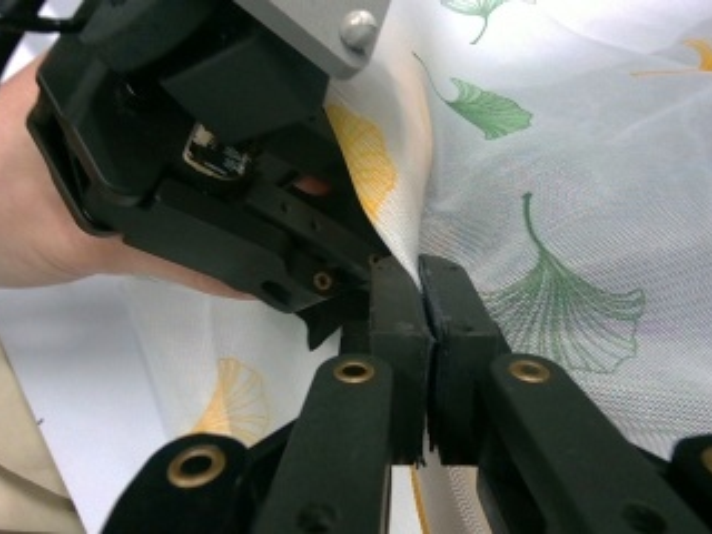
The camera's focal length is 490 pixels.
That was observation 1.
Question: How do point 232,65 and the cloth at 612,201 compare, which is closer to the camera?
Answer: Point 232,65 is in front.

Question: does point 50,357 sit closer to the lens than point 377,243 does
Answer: no

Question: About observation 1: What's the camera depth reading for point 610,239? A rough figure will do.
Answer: Approximately 19 cm.

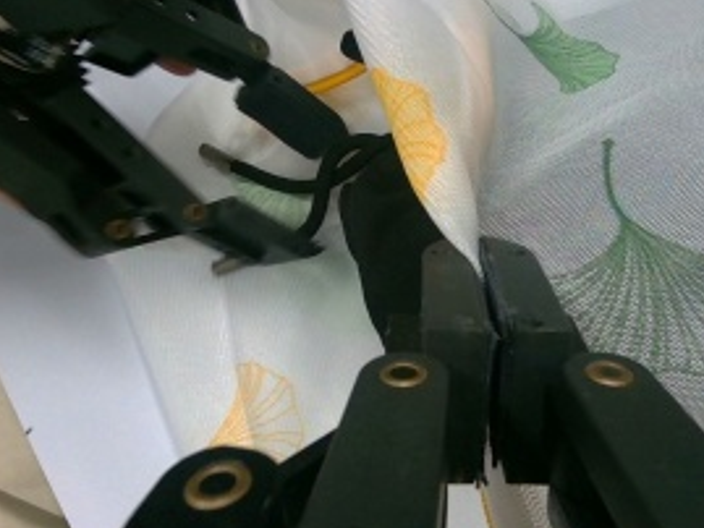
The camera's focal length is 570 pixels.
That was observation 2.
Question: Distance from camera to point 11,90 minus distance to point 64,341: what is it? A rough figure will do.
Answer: -9 cm.

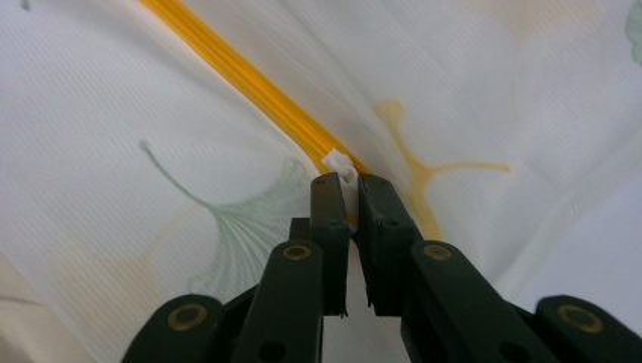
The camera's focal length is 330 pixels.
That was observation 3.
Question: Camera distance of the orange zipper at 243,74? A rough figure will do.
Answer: 13 cm, roughly.

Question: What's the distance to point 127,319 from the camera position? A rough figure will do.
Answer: Estimated at 13 cm.

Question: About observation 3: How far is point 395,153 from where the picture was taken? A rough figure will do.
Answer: It's 14 cm away.

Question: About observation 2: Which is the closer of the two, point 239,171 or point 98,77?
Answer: Point 239,171 sits closer.

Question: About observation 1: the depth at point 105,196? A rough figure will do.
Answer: It's 10 cm away.

